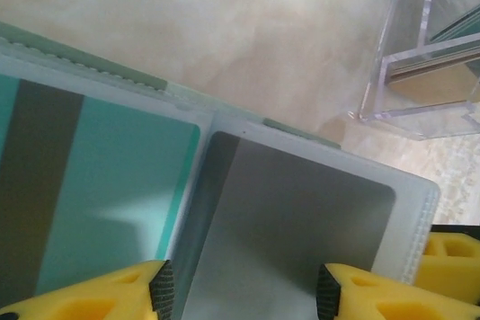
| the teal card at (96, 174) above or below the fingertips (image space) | above |
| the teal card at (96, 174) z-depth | 3.2 inches |
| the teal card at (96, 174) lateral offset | left by 1.4 inches |
